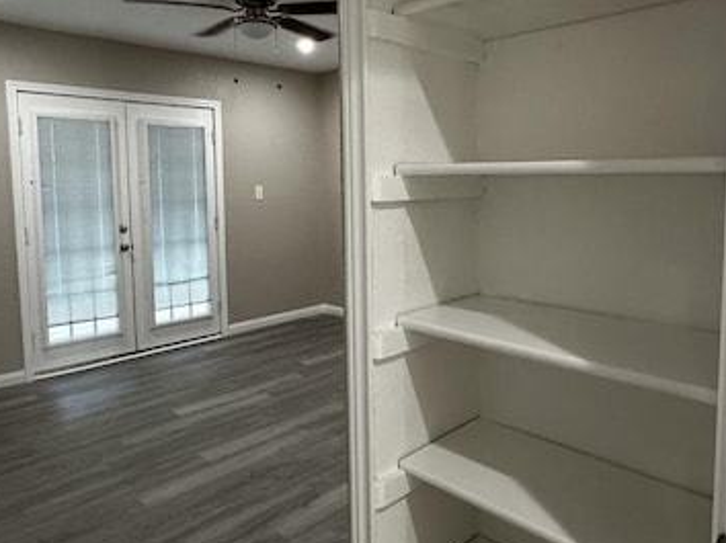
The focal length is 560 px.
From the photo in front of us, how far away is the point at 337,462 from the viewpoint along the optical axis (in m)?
2.99

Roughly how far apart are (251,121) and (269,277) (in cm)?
154

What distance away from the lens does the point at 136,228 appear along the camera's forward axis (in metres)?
4.62

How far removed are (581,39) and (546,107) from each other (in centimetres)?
16

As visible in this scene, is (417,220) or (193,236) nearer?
(417,220)

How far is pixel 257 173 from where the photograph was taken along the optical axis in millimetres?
5387

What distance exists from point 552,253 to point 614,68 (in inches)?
16.8

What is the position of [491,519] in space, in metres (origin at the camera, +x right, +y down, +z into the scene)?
(0.34, 0.65, 1.54)

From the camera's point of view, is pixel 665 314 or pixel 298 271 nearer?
pixel 665 314

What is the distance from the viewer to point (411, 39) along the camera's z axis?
1192 millimetres

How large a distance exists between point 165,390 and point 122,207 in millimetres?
1543

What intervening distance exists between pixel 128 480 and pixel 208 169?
115 inches

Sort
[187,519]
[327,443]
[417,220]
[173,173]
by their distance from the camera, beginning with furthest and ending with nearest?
[173,173] → [327,443] → [187,519] → [417,220]

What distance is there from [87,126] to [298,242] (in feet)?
7.57

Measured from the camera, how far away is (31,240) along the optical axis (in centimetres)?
408

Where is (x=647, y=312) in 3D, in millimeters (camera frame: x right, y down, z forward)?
(593, 80, 1179)

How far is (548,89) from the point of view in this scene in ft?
4.19

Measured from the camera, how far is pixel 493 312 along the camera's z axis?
1.32m

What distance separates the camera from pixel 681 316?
3.71ft

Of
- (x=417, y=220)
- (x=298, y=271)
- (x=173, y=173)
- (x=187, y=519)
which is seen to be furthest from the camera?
(x=298, y=271)

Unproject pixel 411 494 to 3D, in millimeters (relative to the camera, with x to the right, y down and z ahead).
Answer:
(114, 523, 1379)

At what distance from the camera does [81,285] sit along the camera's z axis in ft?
14.5

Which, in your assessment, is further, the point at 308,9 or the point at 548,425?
the point at 308,9
